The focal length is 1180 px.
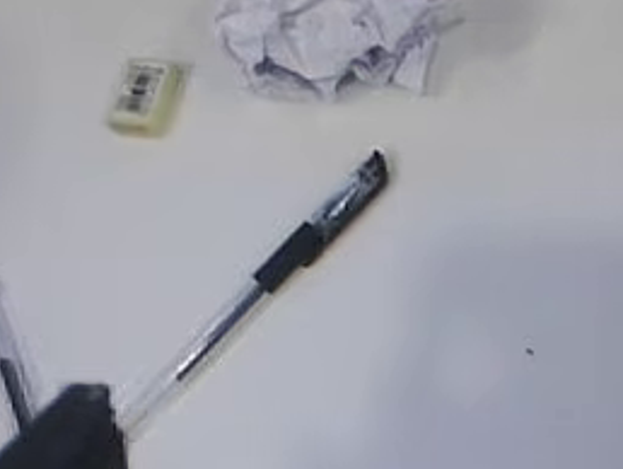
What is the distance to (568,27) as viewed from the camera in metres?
0.456

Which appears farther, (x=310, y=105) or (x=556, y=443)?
(x=310, y=105)

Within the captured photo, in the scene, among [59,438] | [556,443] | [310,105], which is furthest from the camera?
[310,105]

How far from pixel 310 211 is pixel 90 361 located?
0.104m

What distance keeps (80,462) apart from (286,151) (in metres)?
0.379

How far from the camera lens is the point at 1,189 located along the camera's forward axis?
52.5cm

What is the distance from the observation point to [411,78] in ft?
1.523

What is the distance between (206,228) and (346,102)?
7.6cm

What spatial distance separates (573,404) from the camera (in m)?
0.400

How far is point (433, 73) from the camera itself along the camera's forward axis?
47.0 cm

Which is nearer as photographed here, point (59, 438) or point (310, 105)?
point (59, 438)

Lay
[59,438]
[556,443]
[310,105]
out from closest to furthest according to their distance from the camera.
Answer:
[59,438]
[556,443]
[310,105]

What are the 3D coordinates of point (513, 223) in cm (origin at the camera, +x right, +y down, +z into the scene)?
(7.4, -0.4, 43.3)

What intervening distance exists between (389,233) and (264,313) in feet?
0.186

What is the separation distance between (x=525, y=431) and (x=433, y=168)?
0.356 feet

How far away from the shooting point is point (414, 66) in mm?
463

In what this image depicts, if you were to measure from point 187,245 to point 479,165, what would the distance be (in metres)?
0.122

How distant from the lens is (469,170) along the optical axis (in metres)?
0.448

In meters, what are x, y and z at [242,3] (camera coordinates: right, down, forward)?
(-0.027, -0.090, 0.457)

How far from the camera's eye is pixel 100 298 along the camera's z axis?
1.591 ft

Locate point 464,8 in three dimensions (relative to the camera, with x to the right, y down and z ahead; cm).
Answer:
(6.3, -9.2, 47.7)

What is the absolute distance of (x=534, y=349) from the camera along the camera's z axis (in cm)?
41.2
